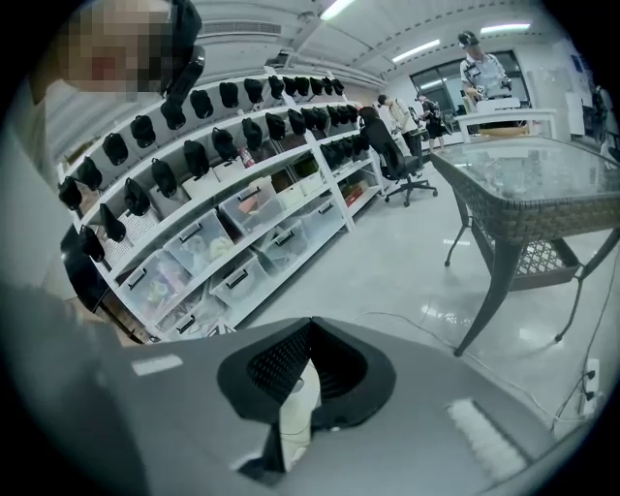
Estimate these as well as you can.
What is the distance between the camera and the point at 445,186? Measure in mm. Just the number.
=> 1350
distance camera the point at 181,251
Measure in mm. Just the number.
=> 754
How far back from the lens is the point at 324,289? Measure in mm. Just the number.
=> 1075
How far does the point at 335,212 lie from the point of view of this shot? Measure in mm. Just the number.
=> 1411
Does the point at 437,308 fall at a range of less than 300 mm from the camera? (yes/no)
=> No
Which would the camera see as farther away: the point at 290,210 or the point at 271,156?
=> point at 271,156
